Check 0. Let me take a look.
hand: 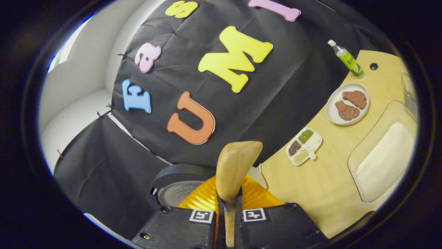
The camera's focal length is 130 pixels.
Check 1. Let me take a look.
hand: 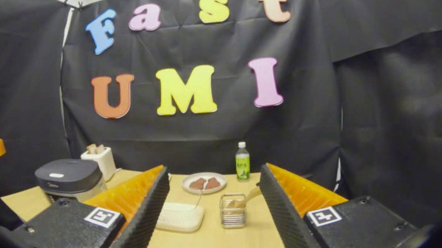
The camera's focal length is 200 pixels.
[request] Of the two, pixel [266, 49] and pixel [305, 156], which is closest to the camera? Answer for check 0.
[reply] Pixel [305, 156]
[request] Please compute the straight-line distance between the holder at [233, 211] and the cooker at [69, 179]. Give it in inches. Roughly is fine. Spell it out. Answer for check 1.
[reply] Twenty inches
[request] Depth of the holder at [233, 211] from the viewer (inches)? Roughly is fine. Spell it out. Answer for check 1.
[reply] Nineteen inches
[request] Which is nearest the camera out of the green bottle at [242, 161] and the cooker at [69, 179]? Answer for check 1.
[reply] The cooker
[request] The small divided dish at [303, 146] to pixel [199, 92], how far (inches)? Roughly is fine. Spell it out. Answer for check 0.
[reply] Twenty-four inches
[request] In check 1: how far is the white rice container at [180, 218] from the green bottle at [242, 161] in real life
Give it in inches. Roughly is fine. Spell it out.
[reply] Sixteen inches
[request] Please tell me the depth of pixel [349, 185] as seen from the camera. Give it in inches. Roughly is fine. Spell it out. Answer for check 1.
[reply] Thirty-six inches
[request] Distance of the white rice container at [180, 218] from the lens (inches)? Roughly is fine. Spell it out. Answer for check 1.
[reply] Twenty inches
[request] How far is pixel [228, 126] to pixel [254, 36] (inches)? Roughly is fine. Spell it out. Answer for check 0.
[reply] Twenty-three inches
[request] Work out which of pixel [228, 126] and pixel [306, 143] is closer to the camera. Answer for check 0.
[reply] Pixel [306, 143]
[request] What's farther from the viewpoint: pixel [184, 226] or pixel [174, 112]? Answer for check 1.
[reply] Pixel [174, 112]
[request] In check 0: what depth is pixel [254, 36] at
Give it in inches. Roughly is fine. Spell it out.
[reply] Nineteen inches
